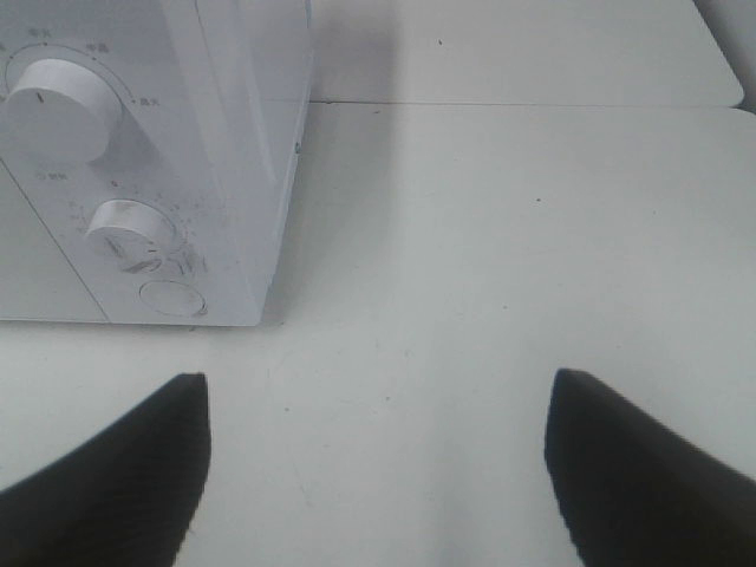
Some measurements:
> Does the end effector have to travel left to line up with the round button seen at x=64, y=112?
Yes.
